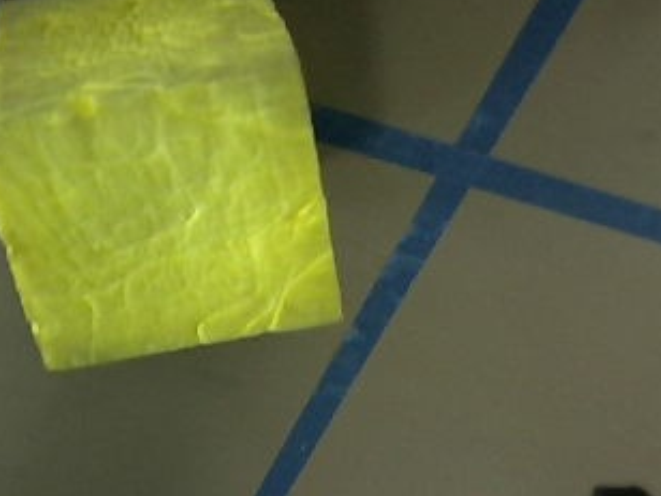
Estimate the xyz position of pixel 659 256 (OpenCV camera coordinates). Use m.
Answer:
(0.079, 0.002, 0.253)

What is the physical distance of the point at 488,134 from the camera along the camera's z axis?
9.03 inches

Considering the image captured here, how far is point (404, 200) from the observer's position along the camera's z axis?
0.766 feet

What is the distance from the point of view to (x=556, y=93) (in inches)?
8.91

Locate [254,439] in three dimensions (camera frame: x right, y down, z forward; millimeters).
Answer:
(-20, 50, 269)

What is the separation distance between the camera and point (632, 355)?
26.9cm

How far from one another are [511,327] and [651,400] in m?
0.05

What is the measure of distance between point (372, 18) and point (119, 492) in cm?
14.9

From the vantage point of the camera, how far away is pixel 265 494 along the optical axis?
0.28 metres

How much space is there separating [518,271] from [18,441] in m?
0.14

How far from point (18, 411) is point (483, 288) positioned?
0.12 m

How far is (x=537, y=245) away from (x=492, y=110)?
0.04 metres

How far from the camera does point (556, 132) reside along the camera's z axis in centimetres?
23.2

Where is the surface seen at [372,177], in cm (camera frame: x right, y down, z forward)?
(0.9, -1.6, 22.9)

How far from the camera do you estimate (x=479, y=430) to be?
275 mm

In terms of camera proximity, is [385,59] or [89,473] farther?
[89,473]

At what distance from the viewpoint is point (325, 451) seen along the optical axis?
27.3cm

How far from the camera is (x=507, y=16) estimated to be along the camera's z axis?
8.39 inches
